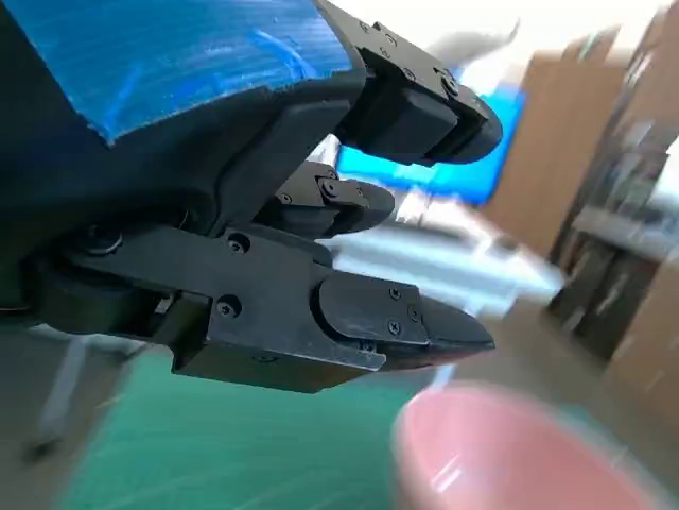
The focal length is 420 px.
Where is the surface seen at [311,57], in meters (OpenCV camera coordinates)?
(-0.004, -0.031, 0.065)

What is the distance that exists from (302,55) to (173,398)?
0.40m

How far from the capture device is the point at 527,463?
0.35m

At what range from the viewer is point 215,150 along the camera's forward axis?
6.3 centimetres

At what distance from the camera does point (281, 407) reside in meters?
0.42

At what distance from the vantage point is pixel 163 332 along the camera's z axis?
0.07 m

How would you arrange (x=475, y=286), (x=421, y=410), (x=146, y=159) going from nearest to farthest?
1. (x=146, y=159)
2. (x=421, y=410)
3. (x=475, y=286)

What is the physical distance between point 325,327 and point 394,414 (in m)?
0.42

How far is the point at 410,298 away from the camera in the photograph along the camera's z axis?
0.327 ft

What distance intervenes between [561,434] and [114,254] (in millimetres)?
400

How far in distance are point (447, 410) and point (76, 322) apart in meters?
0.35

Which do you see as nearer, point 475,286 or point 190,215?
point 190,215

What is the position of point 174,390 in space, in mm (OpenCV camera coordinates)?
(-159, 129, 403)

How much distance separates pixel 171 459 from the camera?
32.8 centimetres

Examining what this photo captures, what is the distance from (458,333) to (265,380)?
50 millimetres

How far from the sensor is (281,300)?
79 mm

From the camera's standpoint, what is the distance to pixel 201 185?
6.7 centimetres

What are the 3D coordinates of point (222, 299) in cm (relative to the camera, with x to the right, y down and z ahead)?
(-2.0, 0.7, 7.1)

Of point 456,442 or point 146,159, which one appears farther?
point 456,442

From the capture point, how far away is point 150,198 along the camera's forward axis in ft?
0.21

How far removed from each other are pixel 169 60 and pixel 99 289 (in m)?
0.04

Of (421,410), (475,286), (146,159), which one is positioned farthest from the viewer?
(475,286)
